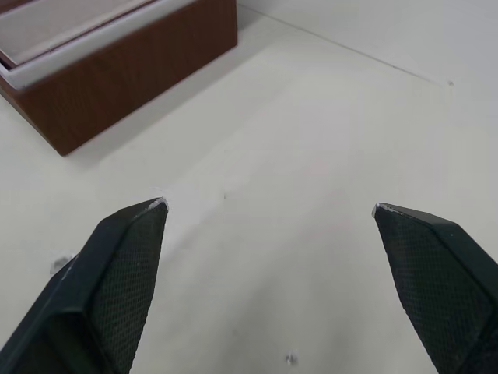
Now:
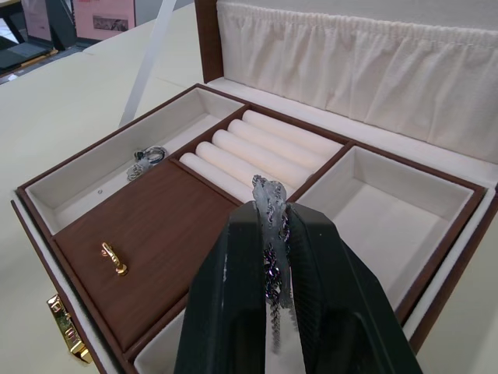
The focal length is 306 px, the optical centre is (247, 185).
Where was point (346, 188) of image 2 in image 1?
out of view
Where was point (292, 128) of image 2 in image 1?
out of view
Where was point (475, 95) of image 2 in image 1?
out of view
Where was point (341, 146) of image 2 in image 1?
out of view
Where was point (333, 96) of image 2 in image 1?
out of view
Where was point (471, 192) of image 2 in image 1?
out of view
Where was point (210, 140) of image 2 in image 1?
out of view
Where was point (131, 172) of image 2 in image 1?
out of view
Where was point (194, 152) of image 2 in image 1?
out of view
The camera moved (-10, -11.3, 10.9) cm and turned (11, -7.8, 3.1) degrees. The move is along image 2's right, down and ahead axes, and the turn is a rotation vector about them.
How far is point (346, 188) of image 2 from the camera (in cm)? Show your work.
Match in image 1: out of view, so can't triangulate
Estimated depth ≈ 16.5 cm
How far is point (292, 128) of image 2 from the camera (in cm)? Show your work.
Match in image 1: out of view, so can't triangulate
Estimated depth ≈ 18.5 cm
